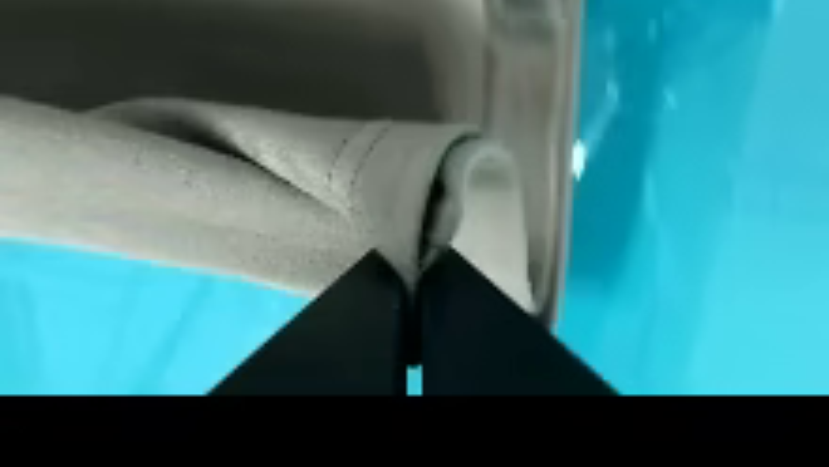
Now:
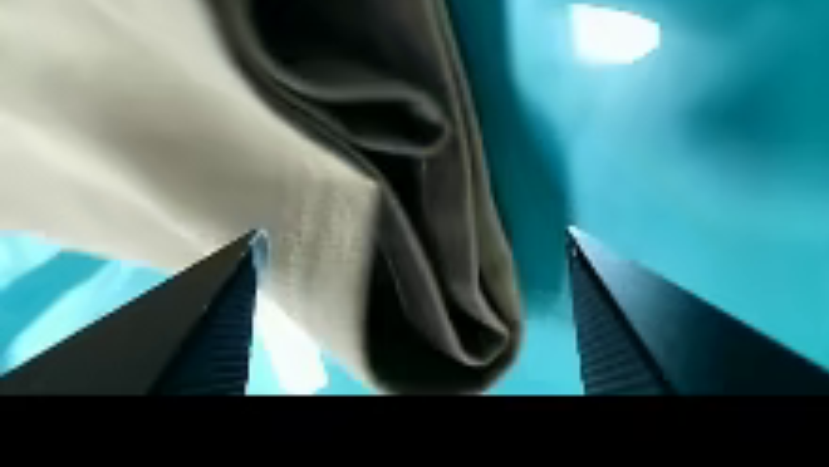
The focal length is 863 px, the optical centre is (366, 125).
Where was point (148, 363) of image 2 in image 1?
on the gripper
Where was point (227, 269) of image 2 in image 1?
on the gripper
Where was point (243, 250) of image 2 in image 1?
on the gripper
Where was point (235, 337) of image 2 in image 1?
on the gripper
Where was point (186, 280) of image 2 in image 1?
on the gripper
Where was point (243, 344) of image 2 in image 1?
on the gripper
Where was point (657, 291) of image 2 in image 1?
on the gripper
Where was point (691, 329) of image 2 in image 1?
on the gripper
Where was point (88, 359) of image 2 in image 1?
on the gripper
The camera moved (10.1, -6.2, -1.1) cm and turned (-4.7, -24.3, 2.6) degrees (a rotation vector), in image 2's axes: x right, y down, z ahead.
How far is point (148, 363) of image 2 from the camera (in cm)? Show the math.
In image 1: it moves with the camera, so can't triangulate
Estimated depth ~ 11.4 cm
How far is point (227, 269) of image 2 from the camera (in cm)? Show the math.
In image 1: it moves with the camera, so can't triangulate
Estimated depth ~ 14.7 cm
